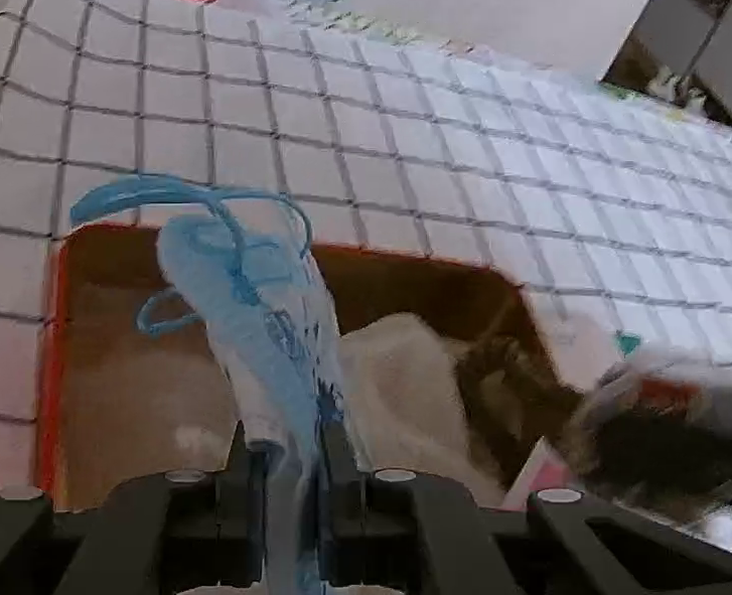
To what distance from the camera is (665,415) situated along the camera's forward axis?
0.545 feet

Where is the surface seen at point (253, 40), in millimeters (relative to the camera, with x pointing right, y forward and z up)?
(-71, 465, 166)

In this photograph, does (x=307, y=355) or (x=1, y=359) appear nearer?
(x=307, y=355)

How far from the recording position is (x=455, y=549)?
84 millimetres

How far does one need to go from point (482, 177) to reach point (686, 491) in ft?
1.063

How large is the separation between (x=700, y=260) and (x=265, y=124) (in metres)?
0.321

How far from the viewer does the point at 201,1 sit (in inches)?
18.75

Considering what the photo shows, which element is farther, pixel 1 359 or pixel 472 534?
pixel 1 359

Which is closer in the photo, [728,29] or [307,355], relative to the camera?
[307,355]

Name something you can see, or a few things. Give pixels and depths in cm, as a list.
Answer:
- blue pouch (271,324): 12.4 cm
- half-filled box (54,354): 20.3 cm

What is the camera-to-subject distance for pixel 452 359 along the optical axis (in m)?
0.267

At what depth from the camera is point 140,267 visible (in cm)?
25.9

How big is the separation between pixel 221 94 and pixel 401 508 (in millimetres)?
357

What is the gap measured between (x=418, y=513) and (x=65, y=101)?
0.337m

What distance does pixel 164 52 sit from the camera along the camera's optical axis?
421 mm

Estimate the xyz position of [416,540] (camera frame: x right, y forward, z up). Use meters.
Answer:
(0.007, 0.090, -0.030)

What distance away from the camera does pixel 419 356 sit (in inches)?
10.17

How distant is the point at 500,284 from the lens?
30.3 cm
